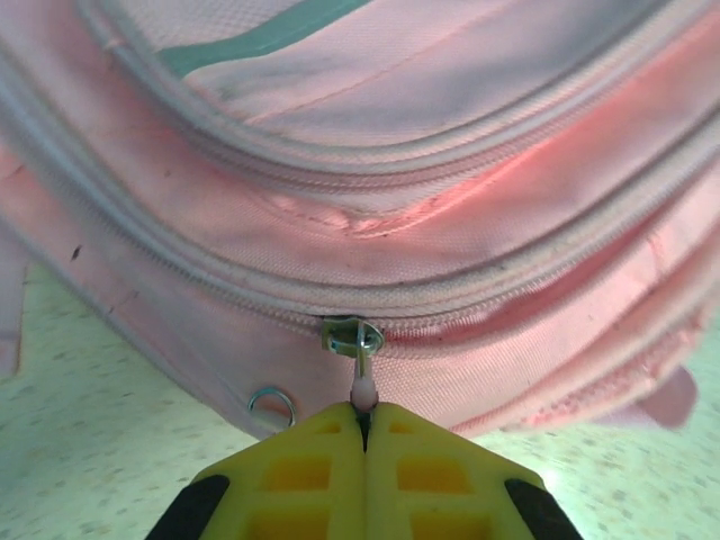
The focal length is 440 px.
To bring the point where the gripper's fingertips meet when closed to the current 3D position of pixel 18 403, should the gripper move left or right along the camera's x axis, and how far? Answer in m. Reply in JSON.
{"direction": "left", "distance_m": 0.144}

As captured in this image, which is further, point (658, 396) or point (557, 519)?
point (658, 396)

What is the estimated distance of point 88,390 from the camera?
0.612 ft

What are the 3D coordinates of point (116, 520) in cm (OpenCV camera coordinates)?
(-9.9, 10.2, 17.7)

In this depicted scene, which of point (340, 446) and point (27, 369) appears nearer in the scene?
point (340, 446)

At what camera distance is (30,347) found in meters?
0.185

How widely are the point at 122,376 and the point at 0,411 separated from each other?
0.047 meters

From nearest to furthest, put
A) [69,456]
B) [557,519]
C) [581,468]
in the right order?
[557,519], [69,456], [581,468]

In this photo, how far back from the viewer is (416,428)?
79 millimetres

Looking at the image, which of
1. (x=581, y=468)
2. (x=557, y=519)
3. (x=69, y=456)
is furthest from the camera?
(x=581, y=468)

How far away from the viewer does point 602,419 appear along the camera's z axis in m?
0.224

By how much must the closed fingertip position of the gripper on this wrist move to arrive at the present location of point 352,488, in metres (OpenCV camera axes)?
(-0.002, -0.004, -0.032)

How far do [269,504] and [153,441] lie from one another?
0.509 ft

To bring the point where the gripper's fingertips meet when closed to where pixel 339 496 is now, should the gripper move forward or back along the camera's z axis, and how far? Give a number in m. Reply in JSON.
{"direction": "back", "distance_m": 0.034}

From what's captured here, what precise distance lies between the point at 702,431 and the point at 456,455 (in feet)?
0.792

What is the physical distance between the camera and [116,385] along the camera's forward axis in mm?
189

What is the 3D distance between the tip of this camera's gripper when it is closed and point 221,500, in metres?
0.041

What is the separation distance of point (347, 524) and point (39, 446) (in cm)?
18.5

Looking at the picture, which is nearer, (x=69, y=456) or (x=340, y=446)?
(x=340, y=446)

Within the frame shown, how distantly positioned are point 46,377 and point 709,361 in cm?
33.6

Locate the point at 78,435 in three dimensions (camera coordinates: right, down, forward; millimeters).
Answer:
(-118, 70, 182)

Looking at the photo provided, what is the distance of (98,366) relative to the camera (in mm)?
190

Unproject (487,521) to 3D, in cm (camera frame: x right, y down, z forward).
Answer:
(1.6, 3.2, 5.6)

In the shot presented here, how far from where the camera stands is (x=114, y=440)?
184mm

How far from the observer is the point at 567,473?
0.214 m

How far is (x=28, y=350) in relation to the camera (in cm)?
18.5

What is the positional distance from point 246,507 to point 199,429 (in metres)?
0.150
